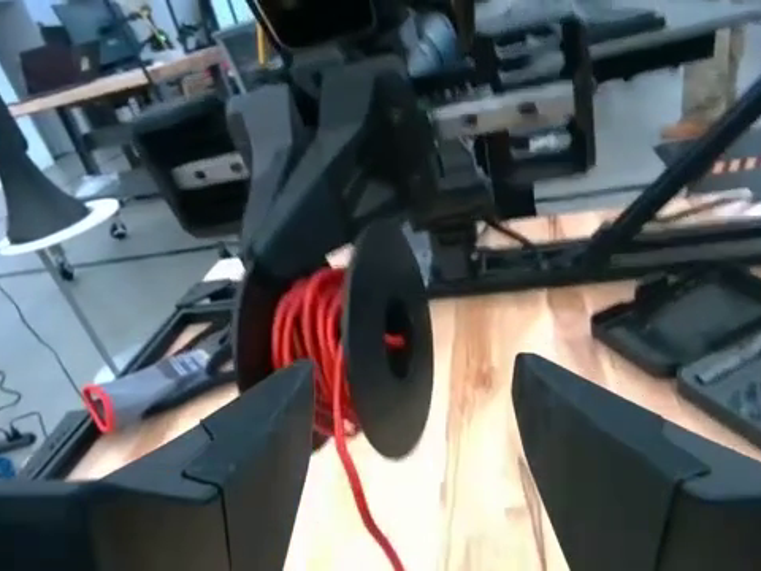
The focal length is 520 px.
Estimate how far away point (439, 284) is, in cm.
60.3
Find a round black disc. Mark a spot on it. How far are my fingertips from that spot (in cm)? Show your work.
Where the fingertips would meet: at (421, 380), depth ≈ 11.0 cm
Round black disc: at (386, 287), depth ≈ 14.3 cm
Forward = object depth − fingertip depth = 14.3 − 11.0 = 3.3 cm
Right of the fingertips ≈ -0.7 cm
Down from the fingertips ≈ -2.0 cm
Straight-line distance = √(forward² + right² + down²) = √(3.3² + (-0.7)² + (-2.0)²) = 3.9 cm
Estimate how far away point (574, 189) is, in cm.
264.9
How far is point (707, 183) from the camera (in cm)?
232.3
